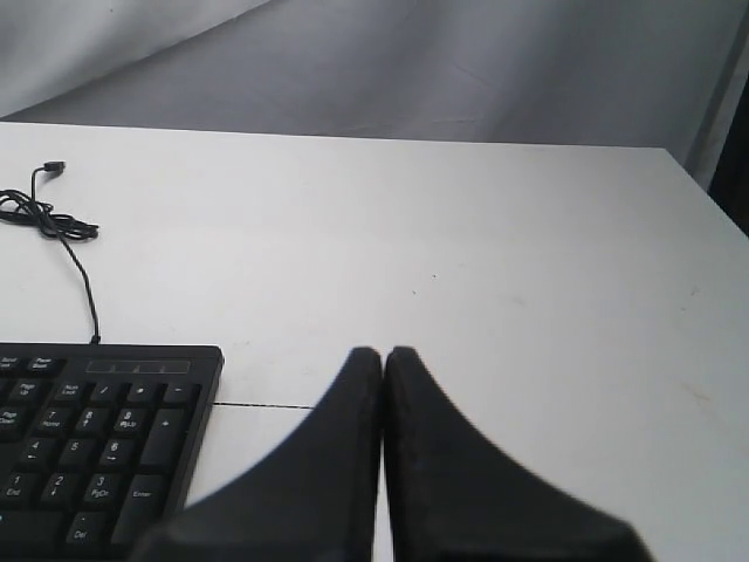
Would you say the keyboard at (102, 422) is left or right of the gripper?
left
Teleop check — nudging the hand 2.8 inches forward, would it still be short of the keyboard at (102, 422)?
Yes.
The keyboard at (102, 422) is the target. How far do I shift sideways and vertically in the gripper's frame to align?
5.4 inches left, then 4.3 inches down.
